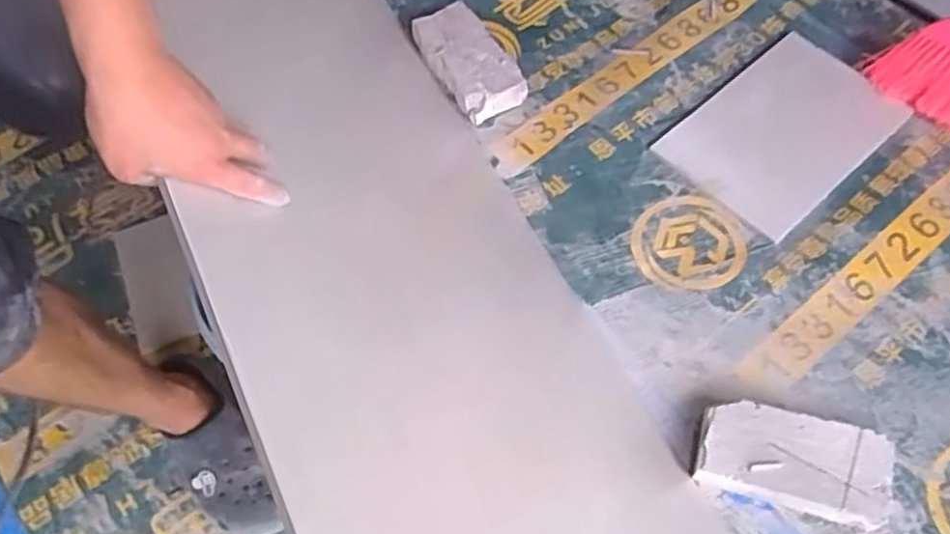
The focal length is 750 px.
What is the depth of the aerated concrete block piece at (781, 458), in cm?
91.7
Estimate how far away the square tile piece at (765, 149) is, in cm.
116.3
